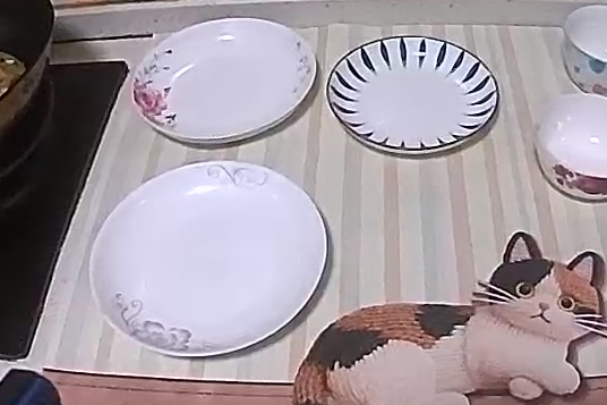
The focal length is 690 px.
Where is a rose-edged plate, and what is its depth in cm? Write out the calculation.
Location: (225, 79)
Edges: (133, 101), (315, 62)
Size in the image = √((315 − 133)² + (101 − 62)²) = 186 px
True size ≈ 21.2 cm
Depth = focal length × true size / size in the image = 690 × 21.2 / 186 = 78.6 cm
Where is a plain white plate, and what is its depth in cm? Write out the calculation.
Location: (208, 258)
Edges: (95, 298), (324, 222)
Size in the image = √((324 − 95)² + (298 − 222)²) = 241 px
True size ≈ 21.4 cm
Depth = focal length × true size / size in the image = 690 × 21.4 / 241 = 61.3 cm
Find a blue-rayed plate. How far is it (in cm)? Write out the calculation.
Location: (412, 93)
Edges: (326, 96), (499, 96)
Size in the image = 499 − 326 = 173 px
True size ≈ 18.9 cm
Depth = focal length × true size / size in the image = 690 × 18.9 / 173 = 75.4 cm
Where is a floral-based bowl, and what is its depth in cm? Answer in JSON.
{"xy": [593, 144], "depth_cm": 68.6}
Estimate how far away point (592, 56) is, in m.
0.690
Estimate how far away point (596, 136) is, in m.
0.690
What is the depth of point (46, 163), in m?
0.693
